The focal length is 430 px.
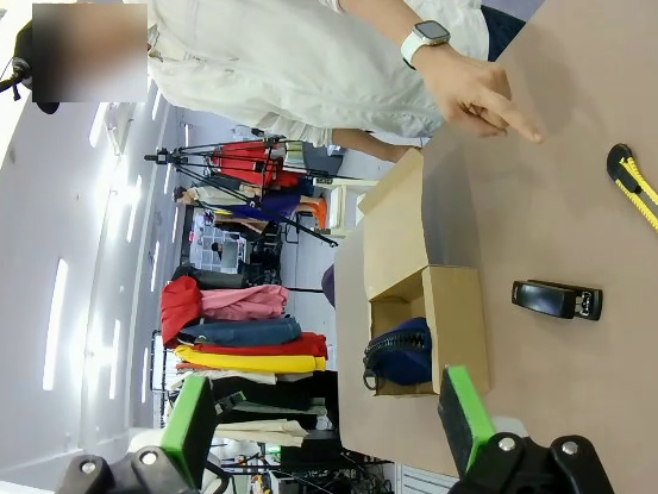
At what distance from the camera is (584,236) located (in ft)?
1.360

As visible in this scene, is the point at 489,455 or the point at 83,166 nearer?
the point at 489,455

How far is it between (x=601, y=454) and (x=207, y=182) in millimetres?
4356

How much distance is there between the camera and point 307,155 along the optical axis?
411.6 cm

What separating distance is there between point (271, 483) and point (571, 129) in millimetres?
3266

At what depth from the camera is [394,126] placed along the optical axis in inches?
32.86

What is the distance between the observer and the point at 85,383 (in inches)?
148.13

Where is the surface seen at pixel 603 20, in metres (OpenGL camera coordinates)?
(0.309, 0.255, -0.366)

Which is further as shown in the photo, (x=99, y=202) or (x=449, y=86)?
(x=99, y=202)

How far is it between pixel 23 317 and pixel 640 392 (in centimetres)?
323.2

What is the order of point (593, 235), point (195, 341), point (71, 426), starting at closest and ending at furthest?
point (593, 235)
point (195, 341)
point (71, 426)

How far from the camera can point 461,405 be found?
0.371ft

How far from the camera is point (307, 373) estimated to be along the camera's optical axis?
2092mm

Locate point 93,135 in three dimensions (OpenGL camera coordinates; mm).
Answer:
(-2274, 1098, -3658)

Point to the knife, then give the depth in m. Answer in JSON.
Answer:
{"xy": [652, 204], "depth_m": 0.320}

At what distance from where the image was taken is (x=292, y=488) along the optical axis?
10.360 feet

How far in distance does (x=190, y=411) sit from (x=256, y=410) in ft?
6.892

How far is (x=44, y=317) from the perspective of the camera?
2.815 meters
